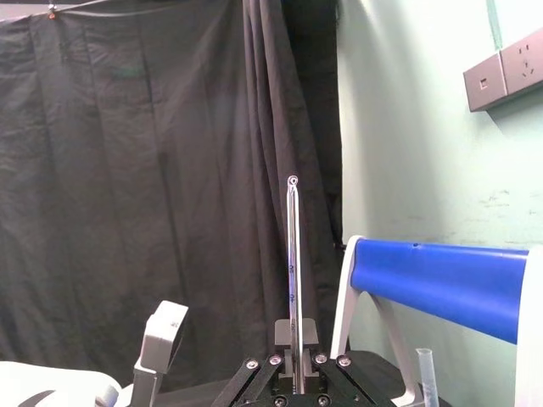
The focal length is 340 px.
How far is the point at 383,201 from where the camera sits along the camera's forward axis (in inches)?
43.39

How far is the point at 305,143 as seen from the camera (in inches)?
36.47

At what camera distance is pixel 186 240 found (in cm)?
115.8

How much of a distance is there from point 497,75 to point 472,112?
0.277 ft

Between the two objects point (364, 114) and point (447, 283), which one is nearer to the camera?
point (447, 283)

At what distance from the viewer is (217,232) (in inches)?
45.65

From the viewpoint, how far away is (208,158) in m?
1.168

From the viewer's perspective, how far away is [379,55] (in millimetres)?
1022

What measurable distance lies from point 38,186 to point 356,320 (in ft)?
4.127

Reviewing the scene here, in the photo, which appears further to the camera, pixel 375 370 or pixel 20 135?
pixel 20 135

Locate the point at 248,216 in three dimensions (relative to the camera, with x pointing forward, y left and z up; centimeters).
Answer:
(111.5, 8.9, -2.6)

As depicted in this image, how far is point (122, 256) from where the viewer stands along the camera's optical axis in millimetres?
1154

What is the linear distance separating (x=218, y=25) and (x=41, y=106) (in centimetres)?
68.8

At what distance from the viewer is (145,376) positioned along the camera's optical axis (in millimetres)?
266

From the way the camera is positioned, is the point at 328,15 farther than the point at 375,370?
Yes

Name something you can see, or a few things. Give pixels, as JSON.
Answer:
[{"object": "thermometer", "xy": [293, 255]}]

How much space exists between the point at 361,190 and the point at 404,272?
2.887 ft

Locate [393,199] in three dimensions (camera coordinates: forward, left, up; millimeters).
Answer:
(1047, -372, 29)
